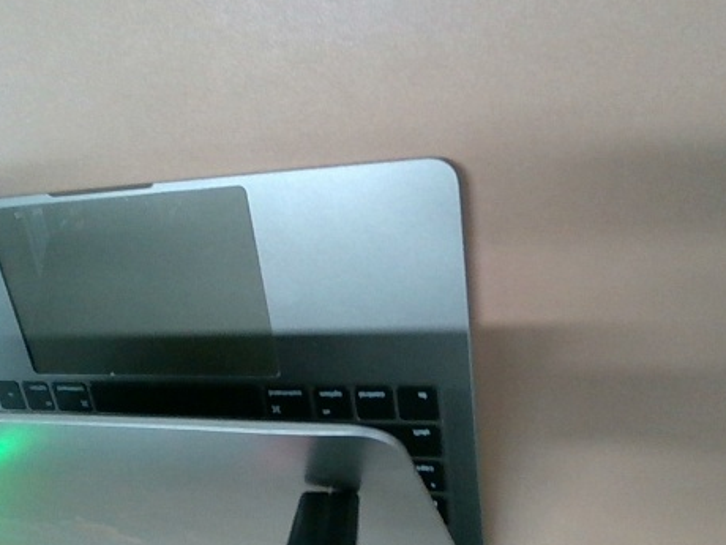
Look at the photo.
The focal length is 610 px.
Query: How much distance separates the camera from pixel <193, 517>?
Result: 0.200 m
Query: In terms of depth, which comes first from the camera: pixel <336, 45> or pixel <123, 286>?
Result: Pixel <336, 45>
Query: Estimate the distance from the camera to pixel <450, 367>.
Result: 0.248 m
Query: Work out how far pixel <523, 209> is from the camera's viewpoint.
Result: 0.230 m
